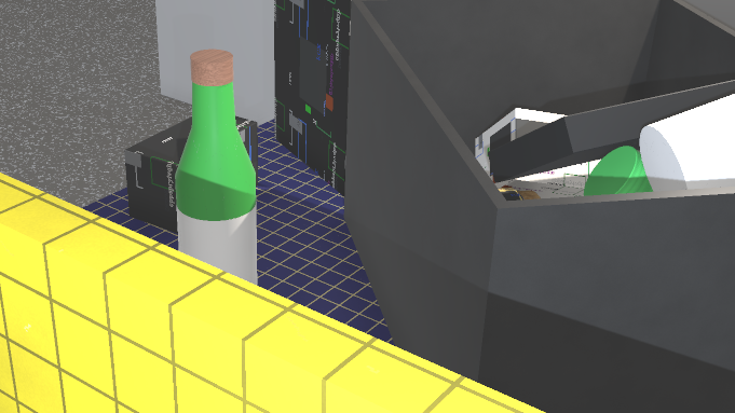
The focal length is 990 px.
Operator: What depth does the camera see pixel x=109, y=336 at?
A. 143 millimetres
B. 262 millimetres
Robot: B
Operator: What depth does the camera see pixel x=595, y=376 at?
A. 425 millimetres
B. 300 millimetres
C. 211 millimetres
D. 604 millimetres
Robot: D
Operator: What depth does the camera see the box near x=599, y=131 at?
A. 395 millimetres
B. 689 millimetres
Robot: B
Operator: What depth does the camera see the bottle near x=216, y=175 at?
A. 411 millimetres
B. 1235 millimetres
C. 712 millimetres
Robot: C
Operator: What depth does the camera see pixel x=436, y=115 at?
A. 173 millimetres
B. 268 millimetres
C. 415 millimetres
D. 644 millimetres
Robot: D
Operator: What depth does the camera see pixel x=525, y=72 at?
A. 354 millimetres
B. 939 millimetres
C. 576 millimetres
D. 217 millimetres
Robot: B
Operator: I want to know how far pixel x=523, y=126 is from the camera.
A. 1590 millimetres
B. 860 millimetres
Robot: B
